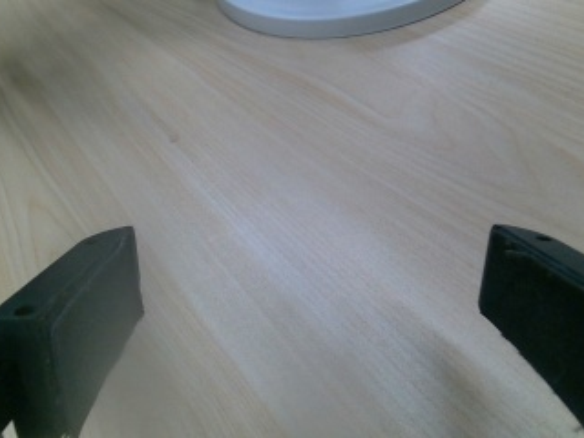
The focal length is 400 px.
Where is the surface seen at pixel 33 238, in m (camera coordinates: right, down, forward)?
(-0.127, 0.009, 0.189)

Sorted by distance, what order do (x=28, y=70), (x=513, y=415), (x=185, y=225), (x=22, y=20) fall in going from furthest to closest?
(x=22, y=20), (x=28, y=70), (x=185, y=225), (x=513, y=415)

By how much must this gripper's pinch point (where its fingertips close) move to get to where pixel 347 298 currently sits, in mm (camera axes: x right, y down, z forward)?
(16, 23, 34)

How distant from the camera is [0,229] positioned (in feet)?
0.64

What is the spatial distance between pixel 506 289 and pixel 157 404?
0.386 feet

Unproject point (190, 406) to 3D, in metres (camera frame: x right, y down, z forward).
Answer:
(-0.035, 0.064, 0.134)

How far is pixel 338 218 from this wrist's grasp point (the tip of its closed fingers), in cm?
5.6

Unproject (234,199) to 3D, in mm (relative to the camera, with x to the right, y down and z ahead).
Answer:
(-26, -9, 181)

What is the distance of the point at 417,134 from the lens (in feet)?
0.60

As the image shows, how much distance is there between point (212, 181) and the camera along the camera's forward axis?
0.621 feet

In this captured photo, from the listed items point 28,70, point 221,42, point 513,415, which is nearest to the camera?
point 513,415

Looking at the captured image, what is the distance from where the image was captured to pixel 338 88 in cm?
21.0

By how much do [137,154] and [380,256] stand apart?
0.14 meters

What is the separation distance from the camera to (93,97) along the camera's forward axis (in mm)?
246

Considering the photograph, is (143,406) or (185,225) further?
(185,225)

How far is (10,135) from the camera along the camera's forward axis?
0.24m

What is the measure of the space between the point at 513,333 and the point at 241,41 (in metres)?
0.23

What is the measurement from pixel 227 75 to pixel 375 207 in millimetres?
128

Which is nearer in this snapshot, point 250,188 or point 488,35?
point 250,188

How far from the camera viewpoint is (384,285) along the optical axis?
14.7 centimetres

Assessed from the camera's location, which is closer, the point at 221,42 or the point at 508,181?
the point at 508,181

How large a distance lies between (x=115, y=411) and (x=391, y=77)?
0.19m

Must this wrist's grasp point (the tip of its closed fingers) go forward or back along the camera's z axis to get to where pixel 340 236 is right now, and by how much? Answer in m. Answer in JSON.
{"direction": "forward", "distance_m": 0.049}

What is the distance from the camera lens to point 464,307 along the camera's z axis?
0.14 meters

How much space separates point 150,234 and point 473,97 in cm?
16.3

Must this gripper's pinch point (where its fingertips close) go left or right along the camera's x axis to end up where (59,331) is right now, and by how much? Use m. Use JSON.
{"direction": "left", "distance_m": 0.041}

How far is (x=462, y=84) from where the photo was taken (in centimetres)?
19.5
